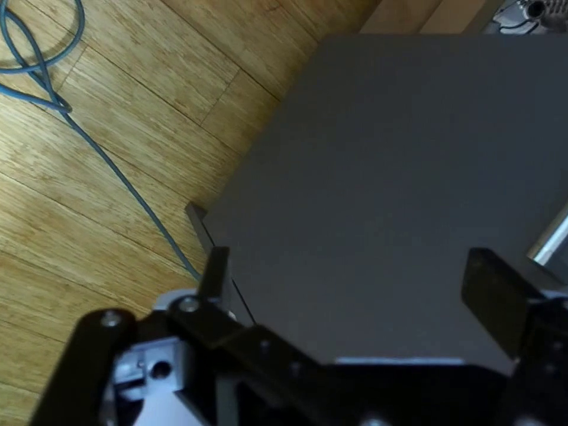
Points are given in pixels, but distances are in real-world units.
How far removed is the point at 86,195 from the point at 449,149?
2.202 feet

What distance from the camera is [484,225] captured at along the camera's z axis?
0.37 m

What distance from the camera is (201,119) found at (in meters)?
0.85

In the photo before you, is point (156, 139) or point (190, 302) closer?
point (190, 302)

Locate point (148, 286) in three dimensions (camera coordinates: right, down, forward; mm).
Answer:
(-301, 162, 948)

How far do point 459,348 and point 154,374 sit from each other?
0.28m

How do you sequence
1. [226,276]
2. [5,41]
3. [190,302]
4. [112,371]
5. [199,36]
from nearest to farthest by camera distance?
1. [112,371]
2. [190,302]
3. [226,276]
4. [5,41]
5. [199,36]

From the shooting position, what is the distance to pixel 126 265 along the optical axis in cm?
91.2

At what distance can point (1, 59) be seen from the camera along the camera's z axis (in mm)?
697

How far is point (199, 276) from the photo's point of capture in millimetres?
960

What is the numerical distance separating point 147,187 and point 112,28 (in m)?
0.30

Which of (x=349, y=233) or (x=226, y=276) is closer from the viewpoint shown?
(x=226, y=276)

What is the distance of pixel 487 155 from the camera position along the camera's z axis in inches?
15.95

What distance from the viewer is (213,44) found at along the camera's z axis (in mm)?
812

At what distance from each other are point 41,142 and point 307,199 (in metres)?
0.51

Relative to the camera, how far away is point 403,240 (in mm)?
430

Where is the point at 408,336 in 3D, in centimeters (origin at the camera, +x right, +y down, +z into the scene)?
(10.5, 10.5, 37.3)
